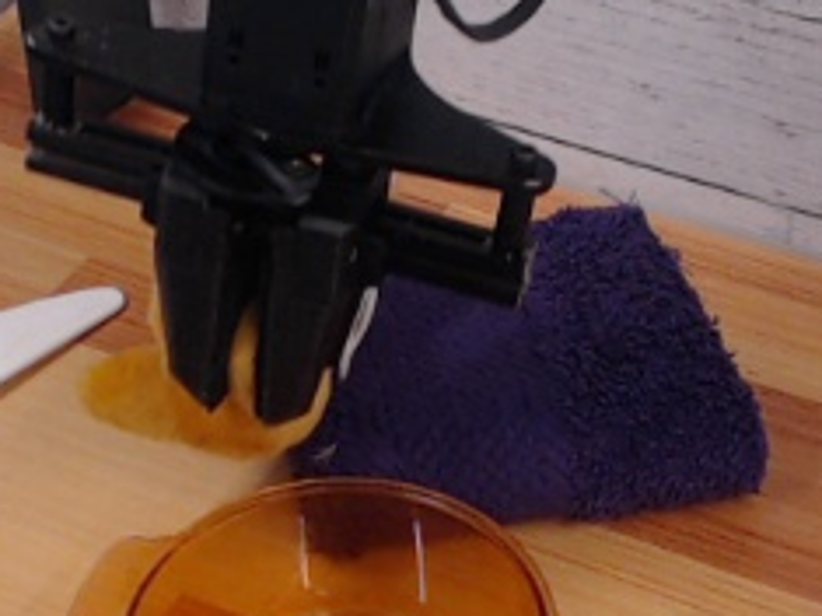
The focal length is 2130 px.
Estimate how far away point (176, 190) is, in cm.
39.5
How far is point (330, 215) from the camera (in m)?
0.392
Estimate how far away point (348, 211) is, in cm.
39.4
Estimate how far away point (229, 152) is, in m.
0.406
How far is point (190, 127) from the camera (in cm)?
40.1
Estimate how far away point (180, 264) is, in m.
0.405
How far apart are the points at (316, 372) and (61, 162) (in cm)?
6.3
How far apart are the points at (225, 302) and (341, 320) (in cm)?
3.0
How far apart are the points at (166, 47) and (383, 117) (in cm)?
4.4
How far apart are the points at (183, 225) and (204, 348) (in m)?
0.028
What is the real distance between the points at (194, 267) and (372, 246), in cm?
3.5
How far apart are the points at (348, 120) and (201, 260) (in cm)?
4.2
